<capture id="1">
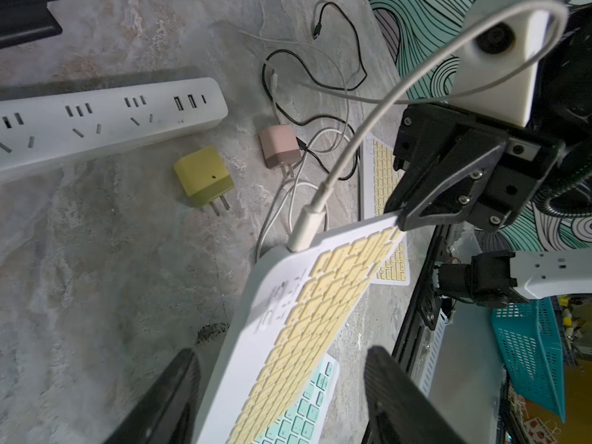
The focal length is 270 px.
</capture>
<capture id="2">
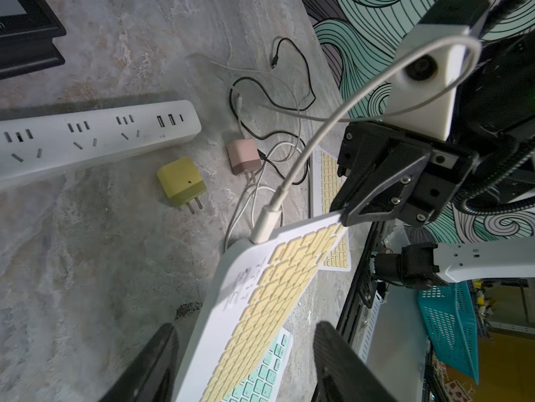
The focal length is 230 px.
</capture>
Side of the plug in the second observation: left.
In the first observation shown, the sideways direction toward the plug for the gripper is left.
